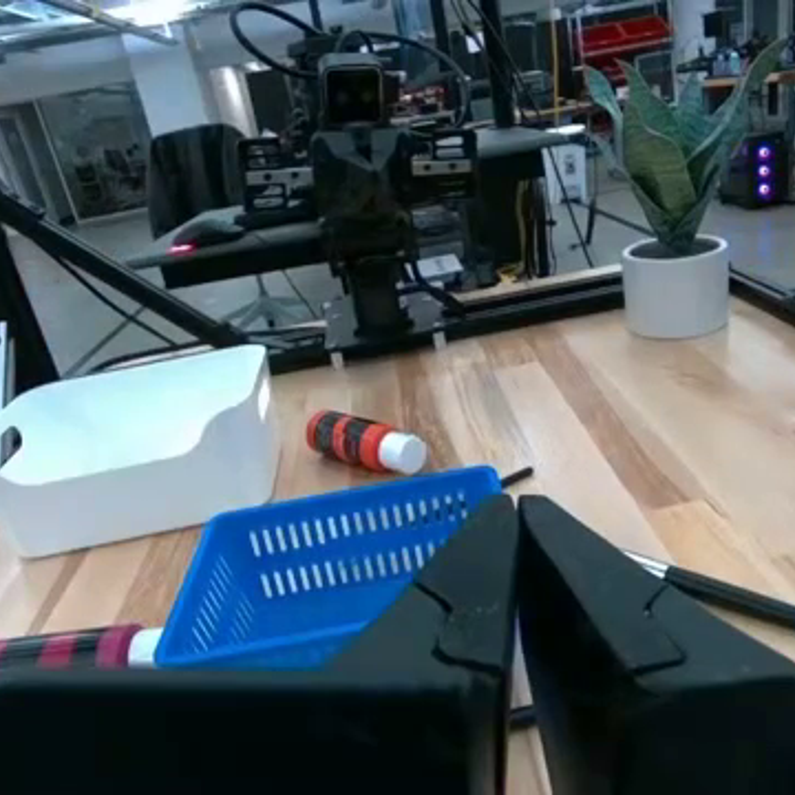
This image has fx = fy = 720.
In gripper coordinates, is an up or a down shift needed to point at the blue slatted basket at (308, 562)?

You'd move down.

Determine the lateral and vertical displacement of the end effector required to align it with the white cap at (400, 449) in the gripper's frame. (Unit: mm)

Move the gripper 44 mm left and 144 mm down.

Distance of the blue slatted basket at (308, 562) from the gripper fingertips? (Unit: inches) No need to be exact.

Something like 12 in.

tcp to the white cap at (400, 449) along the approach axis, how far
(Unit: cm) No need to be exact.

Around 35 cm forward.

